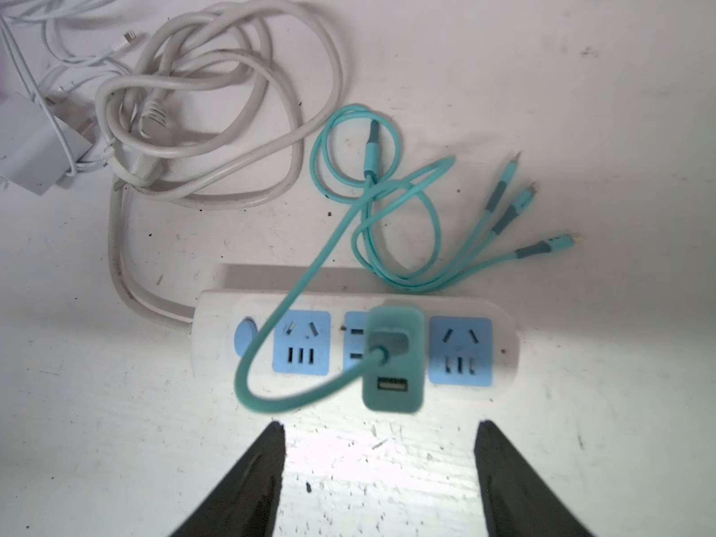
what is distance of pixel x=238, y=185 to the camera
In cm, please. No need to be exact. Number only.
23
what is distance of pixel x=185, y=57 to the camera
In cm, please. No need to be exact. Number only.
24
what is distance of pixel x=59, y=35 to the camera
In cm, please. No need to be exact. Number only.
27
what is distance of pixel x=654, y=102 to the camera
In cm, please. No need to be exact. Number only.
17
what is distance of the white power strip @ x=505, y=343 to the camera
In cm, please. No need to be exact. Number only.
16
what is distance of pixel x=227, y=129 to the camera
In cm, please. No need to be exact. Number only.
22
